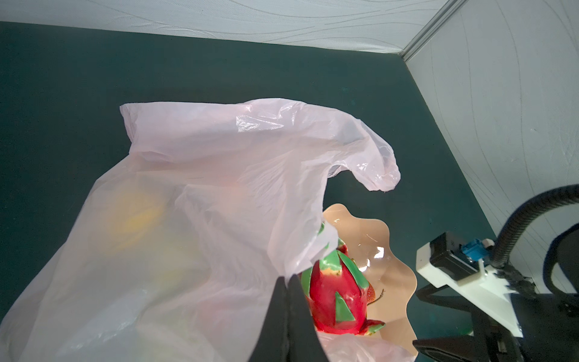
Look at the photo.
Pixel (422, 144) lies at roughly 57.5 cm from the camera.
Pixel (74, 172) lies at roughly 29.2 cm from the camera.
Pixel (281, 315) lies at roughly 7.1 cm from the camera.
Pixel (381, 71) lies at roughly 61.9 cm from the camera.
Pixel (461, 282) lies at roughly 20.0 cm from the camera.
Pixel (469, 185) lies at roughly 60.8 cm from the camera.
